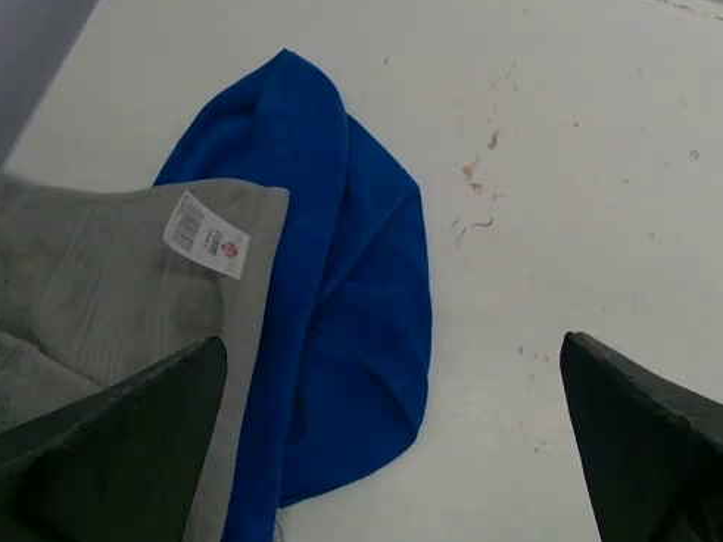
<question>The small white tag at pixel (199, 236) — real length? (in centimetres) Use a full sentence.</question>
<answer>The longest side of the small white tag at pixel (199, 236) is approximately 4.3 cm.</answer>
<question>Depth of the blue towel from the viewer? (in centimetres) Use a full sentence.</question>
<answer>In this image, the depth of the blue towel is roughly 33.7 cm.</answer>
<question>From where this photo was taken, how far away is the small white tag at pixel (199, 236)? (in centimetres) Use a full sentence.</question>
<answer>Relative to the camera, the small white tag at pixel (199, 236) sits at a depth of 29.5 cm.</answer>
